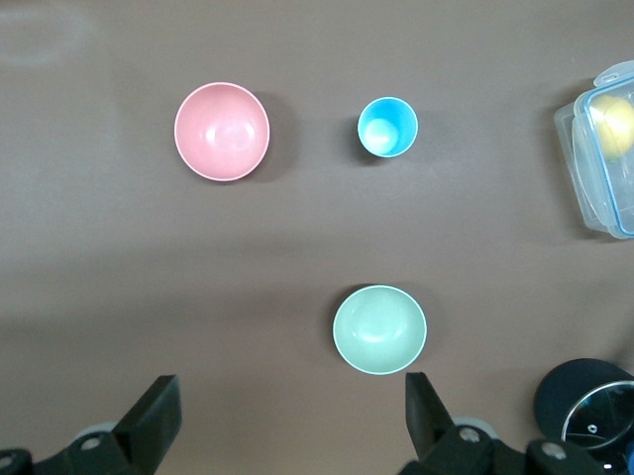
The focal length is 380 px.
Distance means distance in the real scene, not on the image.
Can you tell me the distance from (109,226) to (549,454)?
64.6 cm

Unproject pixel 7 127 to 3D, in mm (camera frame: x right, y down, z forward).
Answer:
(-487, -175, 593)

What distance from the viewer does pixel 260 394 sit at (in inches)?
24.57

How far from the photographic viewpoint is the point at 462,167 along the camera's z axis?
0.566m

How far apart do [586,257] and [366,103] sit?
1.328 feet

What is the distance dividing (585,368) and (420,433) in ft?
1.913

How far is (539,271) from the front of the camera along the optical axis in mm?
578

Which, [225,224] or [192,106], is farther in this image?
[225,224]

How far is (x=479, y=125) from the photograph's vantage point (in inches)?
21.94

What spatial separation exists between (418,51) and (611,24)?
0.266 metres

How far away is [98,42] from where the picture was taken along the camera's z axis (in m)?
0.571

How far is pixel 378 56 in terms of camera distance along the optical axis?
553 millimetres

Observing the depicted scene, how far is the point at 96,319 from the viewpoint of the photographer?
0.622 meters

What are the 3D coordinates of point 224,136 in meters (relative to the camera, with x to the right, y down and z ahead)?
(-0.141, -0.153, 0.568)

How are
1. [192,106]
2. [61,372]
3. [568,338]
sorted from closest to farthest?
[192,106] → [568,338] → [61,372]

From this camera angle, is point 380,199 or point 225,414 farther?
point 225,414

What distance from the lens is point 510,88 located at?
549 mm
